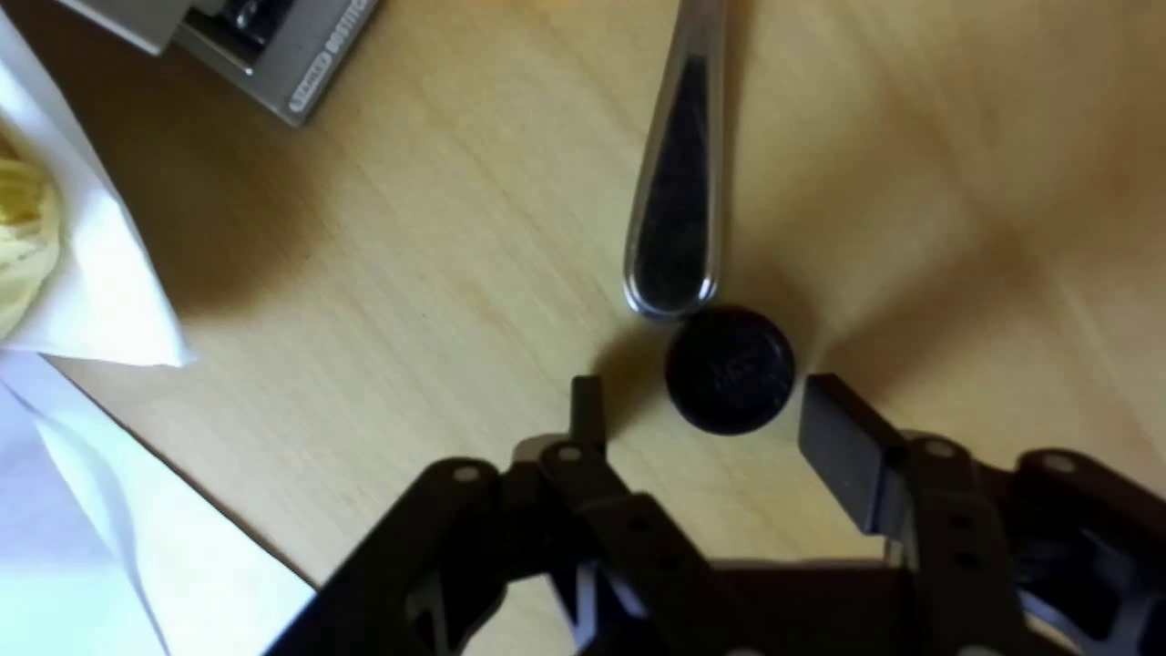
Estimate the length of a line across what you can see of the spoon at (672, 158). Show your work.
Actual size ~ 1.9 cm
Endpoints: (643, 157), (725, 161)
Size in the image = sqrt((725 - 643)**2 + (161 - 157)**2) = 82 px
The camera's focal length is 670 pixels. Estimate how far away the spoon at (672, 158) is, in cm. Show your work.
Depth = focal length * actual size / size in the image = 670 * 1.9 / 82 = 15.5 cm
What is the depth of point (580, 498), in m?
0.107
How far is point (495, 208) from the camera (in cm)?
16.3
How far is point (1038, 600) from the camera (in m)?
0.116
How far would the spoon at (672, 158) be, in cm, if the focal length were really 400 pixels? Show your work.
Depth = focal length * actual size / size in the image = 400 * 1.9 / 82 = 9.3 cm
